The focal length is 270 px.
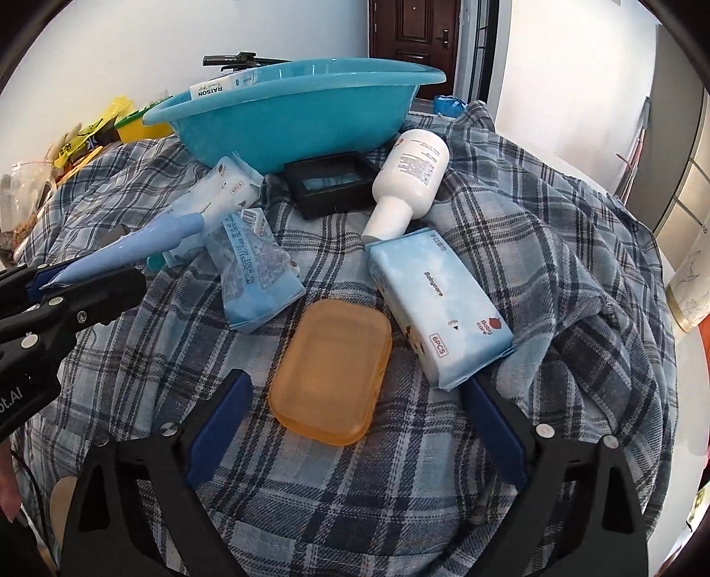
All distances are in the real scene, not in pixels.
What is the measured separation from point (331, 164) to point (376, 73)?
9.2 cm

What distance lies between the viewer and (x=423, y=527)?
0.218ft

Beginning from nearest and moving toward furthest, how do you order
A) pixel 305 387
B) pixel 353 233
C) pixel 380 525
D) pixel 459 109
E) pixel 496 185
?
1. pixel 380 525
2. pixel 305 387
3. pixel 353 233
4. pixel 496 185
5. pixel 459 109

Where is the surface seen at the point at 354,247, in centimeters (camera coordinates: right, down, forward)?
(0.0, -3.0, 16.6)

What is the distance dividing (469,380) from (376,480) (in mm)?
53

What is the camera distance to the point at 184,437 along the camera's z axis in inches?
2.42

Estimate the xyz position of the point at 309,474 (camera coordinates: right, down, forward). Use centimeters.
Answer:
(-1.8, 7.1, 9.1)

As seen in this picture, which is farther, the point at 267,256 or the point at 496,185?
the point at 496,185

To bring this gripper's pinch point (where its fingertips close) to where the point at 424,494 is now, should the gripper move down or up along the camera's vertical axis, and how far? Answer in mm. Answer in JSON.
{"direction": "down", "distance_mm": 31}

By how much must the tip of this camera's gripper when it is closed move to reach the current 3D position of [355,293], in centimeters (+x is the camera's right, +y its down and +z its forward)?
(-0.1, -3.8, 1.7)

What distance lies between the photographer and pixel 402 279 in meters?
0.124

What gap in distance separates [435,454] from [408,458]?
0.011 m

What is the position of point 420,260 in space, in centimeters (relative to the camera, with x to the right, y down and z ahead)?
(3.3, -1.8, 13.1)

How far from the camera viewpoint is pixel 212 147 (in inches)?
7.44

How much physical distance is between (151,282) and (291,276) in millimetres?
116

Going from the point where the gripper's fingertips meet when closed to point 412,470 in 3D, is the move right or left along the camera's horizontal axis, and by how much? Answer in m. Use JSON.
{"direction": "right", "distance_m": 0.019}

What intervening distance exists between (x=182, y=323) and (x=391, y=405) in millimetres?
120

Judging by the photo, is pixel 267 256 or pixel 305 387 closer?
pixel 305 387

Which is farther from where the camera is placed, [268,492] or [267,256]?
[267,256]

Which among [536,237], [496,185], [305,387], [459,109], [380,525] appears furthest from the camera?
[459,109]

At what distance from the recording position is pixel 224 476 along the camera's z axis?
89 millimetres

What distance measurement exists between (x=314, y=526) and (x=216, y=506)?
44 millimetres

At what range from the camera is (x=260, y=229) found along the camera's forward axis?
150 millimetres

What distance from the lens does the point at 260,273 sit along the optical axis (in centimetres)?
12.6

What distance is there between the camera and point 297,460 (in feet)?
0.312

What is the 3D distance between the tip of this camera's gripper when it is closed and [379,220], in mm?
86

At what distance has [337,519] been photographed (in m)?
0.075
